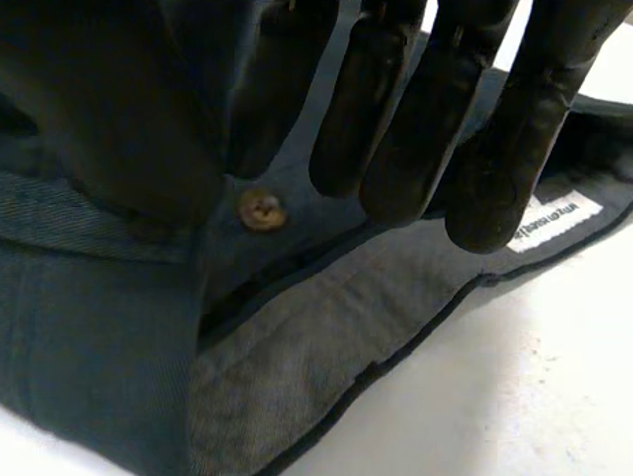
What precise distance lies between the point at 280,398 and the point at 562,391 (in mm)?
96

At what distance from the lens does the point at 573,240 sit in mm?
245

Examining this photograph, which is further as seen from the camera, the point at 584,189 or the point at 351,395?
the point at 584,189

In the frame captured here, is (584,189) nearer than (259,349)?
No

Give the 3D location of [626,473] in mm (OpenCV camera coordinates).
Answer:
(93, 71, 161)

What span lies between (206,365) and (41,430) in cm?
4.5

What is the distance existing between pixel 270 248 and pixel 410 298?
5.3 centimetres

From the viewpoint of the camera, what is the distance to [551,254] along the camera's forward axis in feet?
0.767

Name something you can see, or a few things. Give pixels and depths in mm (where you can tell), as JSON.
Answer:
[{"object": "turned-over waistband", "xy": [296, 353], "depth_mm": 167}, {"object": "brown button", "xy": [255, 207]}]

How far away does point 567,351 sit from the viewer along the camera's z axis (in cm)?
19.4

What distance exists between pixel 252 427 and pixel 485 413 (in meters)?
0.073

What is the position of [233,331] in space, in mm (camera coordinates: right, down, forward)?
(-26, 29, 168)

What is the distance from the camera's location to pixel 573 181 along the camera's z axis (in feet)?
0.926

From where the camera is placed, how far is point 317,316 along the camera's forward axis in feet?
0.584

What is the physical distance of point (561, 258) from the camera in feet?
0.771

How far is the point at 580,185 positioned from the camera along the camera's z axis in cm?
28.1

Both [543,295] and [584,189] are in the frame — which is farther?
[584,189]

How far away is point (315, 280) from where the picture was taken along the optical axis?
18.9 centimetres
